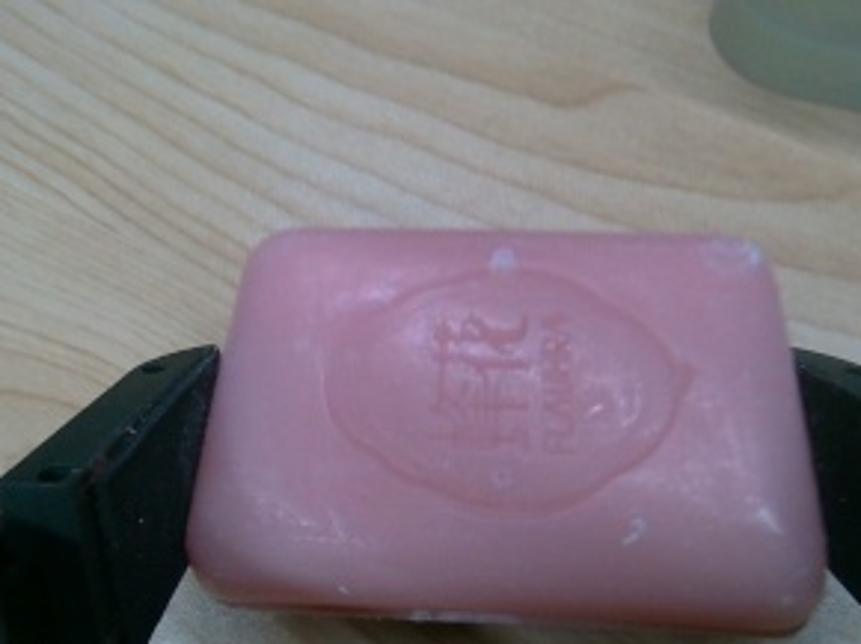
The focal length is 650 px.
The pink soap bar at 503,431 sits 7 cm from the camera.
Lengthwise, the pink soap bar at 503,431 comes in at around 7 cm.
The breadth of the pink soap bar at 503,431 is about 5 cm.
